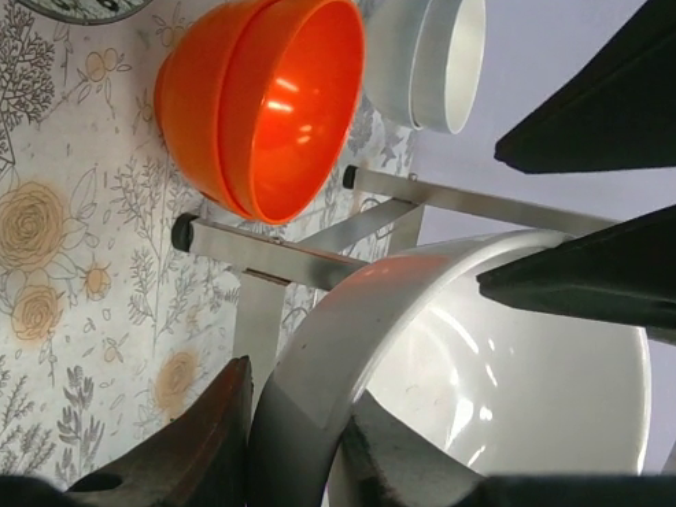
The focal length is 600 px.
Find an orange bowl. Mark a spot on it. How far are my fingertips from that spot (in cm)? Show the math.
Where the fingertips would meet: at (287, 367), depth ≈ 14.9 cm
Orange bowl: at (189, 78), depth ≈ 26.5 cm
Forward = object depth − fingertip depth = 26.5 − 14.9 = 11.6 cm
Right of the fingertips ≈ -4.4 cm
Down from the fingertips ≈ -11.5 cm
Total distance = √(forward² + right² + down²) = √(11.6² + (-4.4)² + (-11.5)²) = 16.9 cm
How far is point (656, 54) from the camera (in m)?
0.115
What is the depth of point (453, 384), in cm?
17.5
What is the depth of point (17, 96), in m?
0.233
